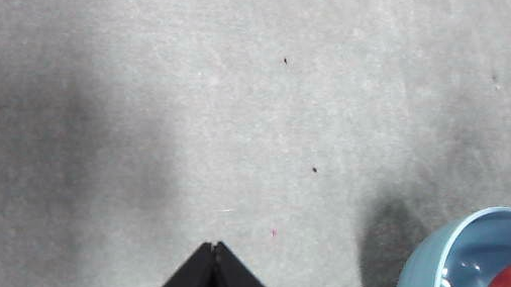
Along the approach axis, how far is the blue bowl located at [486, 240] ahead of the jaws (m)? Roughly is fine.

0.13 meters

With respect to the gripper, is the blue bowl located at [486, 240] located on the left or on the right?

right

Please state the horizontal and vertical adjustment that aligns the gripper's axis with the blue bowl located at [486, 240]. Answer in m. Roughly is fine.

right by 0.16 meters; down by 0.07 meters

